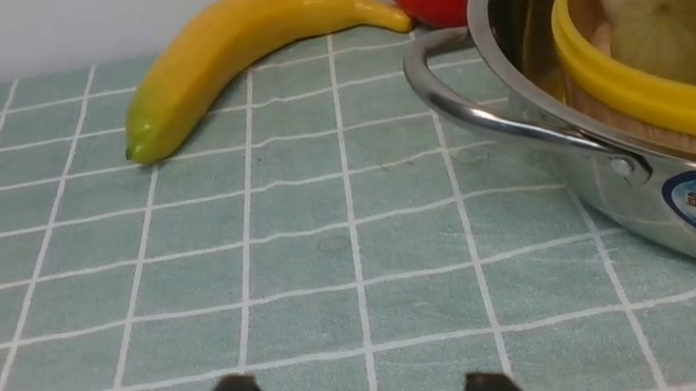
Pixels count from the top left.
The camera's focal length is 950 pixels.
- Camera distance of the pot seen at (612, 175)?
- 32.0 centimetres.
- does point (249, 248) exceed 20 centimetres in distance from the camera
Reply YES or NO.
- YES.
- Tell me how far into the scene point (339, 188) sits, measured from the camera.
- 42.2 centimetres.
